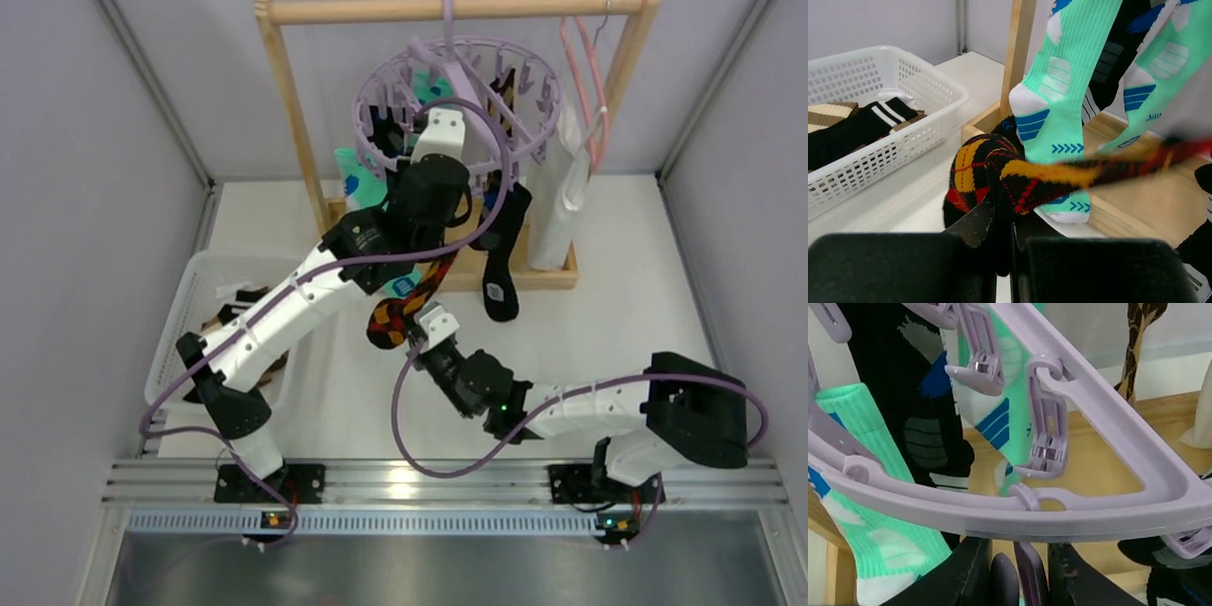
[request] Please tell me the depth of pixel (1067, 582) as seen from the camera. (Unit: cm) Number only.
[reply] 9.3
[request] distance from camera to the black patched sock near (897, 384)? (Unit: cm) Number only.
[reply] 35.8
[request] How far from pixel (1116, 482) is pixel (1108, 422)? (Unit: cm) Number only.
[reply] 45.1
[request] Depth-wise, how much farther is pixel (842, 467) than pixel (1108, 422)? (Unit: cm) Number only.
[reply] 2.0
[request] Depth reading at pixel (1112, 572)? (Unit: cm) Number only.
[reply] 50.0
